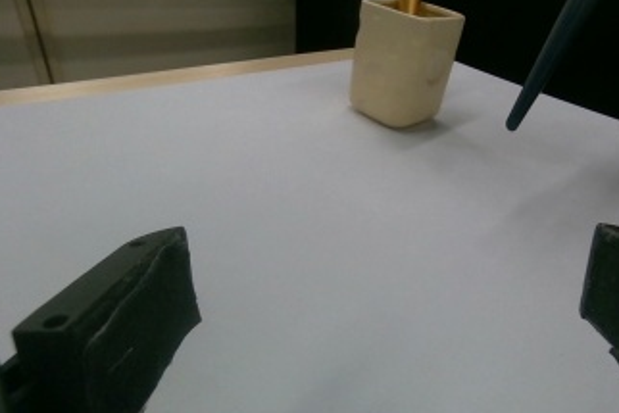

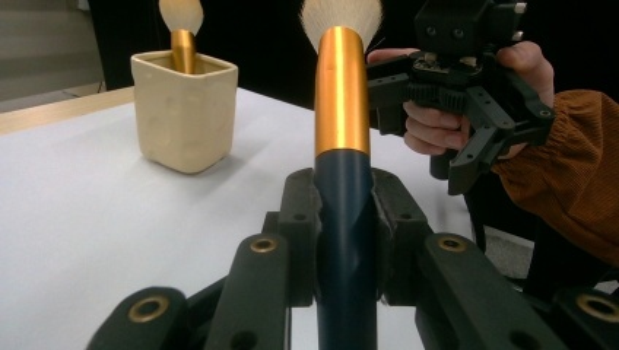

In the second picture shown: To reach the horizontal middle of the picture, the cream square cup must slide right.
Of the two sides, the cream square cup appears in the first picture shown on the right.
